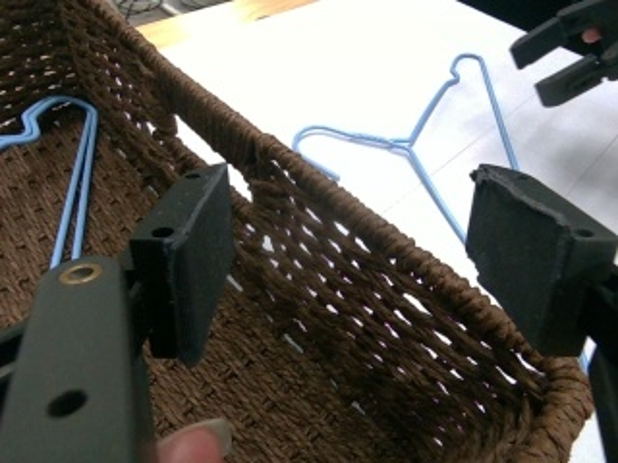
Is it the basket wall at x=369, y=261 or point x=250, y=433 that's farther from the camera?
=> point x=250, y=433
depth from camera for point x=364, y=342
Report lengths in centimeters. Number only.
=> 18.3
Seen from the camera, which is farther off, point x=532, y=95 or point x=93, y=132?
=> point x=532, y=95
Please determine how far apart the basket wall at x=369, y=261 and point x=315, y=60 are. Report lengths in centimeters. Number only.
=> 35.1
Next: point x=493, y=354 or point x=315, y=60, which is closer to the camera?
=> point x=493, y=354
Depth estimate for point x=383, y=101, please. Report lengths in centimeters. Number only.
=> 41.4
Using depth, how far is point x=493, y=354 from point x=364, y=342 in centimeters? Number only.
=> 6.2
